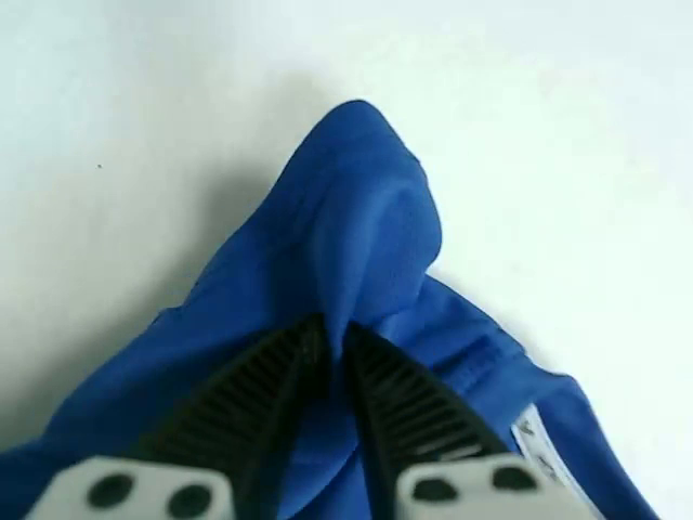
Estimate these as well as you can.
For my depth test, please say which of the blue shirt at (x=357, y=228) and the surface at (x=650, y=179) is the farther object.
surface at (x=650, y=179)
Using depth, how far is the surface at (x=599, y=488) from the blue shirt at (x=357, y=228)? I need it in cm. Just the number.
11.6
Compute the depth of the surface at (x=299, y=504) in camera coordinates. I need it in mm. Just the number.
135
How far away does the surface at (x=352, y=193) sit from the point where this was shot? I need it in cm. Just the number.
13.1
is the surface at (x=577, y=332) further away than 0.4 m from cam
no
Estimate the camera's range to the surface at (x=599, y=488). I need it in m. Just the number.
0.157
